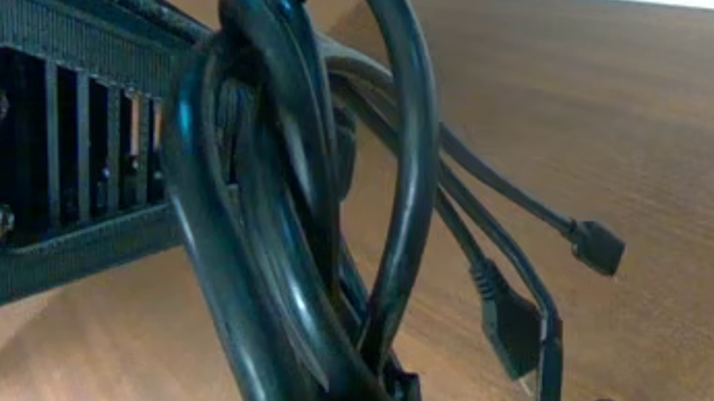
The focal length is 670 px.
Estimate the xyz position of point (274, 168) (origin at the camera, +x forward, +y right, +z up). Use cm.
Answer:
(9.3, -1.1, 0.4)

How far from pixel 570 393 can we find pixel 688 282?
0.116 meters

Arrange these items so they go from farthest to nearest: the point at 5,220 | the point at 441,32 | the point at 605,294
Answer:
the point at 441,32, the point at 605,294, the point at 5,220

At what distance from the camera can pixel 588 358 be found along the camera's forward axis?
1.495 feet

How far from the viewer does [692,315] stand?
43.0 cm

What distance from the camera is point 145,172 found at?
0.439 ft

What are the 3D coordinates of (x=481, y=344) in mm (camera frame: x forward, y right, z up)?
(518, 98, -112)

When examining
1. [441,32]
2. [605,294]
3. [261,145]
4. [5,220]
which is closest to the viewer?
[261,145]

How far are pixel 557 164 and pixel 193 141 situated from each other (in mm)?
555

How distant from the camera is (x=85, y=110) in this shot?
127mm

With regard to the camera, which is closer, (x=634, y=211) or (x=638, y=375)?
(x=638, y=375)

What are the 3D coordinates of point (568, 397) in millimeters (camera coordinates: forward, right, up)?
(446, 145, -136)

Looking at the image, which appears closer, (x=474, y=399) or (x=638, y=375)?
(x=638, y=375)

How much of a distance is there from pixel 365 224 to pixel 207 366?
20.5 cm

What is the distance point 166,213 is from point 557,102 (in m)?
0.575

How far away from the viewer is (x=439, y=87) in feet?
2.564

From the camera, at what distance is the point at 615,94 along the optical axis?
612 millimetres

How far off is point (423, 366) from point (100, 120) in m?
0.443

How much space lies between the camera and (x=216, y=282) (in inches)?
2.96

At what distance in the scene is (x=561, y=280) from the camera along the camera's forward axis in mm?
512

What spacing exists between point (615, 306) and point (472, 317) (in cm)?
11.8

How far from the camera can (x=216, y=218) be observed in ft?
0.251
